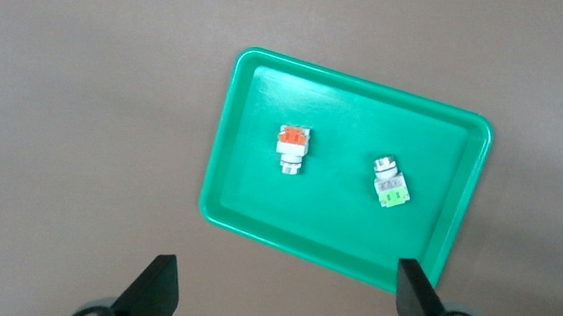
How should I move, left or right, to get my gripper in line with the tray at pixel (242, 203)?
Left

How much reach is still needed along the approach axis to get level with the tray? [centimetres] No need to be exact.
37 centimetres

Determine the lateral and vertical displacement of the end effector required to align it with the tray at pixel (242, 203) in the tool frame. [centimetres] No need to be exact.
Left 9 centimetres, down 6 centimetres

